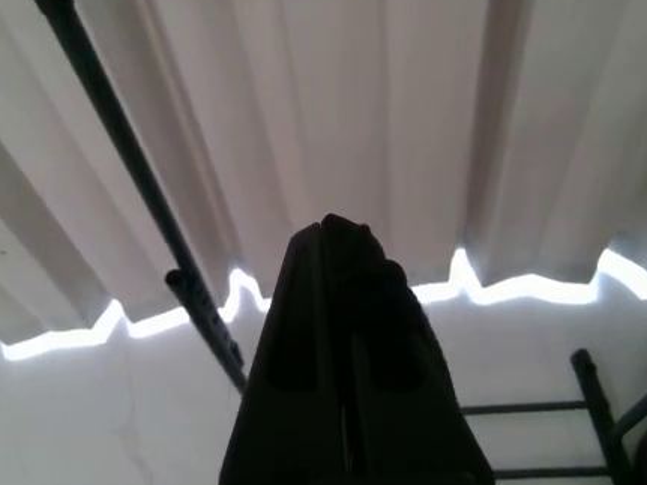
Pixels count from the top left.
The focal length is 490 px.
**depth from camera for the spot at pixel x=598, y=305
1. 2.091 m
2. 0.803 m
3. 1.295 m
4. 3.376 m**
3.

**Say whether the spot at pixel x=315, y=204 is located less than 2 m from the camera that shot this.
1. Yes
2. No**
1.

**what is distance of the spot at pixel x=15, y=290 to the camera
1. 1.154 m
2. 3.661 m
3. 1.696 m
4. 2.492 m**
1.

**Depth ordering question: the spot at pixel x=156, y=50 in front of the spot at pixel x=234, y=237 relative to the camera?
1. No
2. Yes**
2.

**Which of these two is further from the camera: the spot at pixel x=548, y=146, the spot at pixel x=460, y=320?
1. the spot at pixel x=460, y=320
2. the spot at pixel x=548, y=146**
1.

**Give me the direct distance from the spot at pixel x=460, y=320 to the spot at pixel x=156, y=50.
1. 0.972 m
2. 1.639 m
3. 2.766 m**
1.

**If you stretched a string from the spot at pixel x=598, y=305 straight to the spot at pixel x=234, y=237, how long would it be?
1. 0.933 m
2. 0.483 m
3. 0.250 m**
1.

